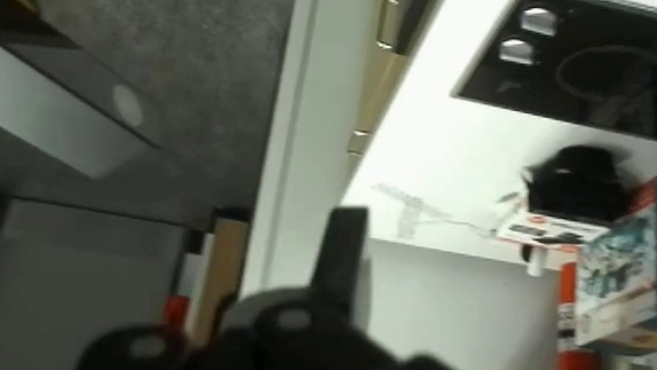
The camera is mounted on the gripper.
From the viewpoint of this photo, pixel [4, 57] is 305 mm away.
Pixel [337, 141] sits 2027 mm from the camera.
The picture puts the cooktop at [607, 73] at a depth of 1122 mm.
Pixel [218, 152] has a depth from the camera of 4020 mm.
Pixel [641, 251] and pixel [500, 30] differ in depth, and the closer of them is pixel [500, 30].
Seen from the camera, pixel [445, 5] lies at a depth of 1032 mm.
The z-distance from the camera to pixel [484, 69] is 1155 mm.
